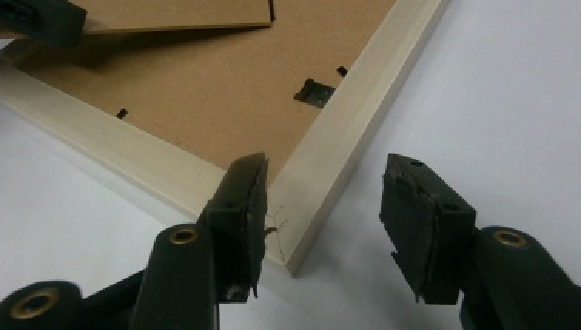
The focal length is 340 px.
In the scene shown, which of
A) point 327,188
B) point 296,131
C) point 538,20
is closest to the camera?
point 327,188

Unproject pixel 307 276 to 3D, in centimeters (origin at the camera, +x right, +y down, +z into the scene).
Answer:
(0.7, 4.5, 13.5)

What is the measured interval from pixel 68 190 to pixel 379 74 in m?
0.17

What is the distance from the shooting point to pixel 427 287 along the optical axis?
7.6 cm

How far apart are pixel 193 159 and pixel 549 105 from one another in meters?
0.17

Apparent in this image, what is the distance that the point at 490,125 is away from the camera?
0.16 meters

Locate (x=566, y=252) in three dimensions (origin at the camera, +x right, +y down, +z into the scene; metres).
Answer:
(0.104, 0.033, 0.124)

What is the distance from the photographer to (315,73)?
17.6 centimetres

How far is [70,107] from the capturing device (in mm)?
185

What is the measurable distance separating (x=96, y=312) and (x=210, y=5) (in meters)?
0.19

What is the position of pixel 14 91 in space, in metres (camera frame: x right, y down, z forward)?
(-0.164, -0.043, 0.198)

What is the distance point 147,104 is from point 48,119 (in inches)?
2.13

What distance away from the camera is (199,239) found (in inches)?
2.66

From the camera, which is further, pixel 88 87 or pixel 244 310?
pixel 88 87

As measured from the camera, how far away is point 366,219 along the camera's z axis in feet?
0.47

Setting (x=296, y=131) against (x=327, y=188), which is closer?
(x=327, y=188)

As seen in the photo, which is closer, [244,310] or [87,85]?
[244,310]

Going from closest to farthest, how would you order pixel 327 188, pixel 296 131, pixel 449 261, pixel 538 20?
pixel 449 261, pixel 327 188, pixel 296 131, pixel 538 20

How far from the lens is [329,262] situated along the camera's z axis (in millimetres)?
137

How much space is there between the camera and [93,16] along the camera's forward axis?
18.9 centimetres

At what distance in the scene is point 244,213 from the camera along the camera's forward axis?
0.07 meters

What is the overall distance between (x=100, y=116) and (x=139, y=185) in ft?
0.18

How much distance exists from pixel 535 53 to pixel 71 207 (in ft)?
0.85
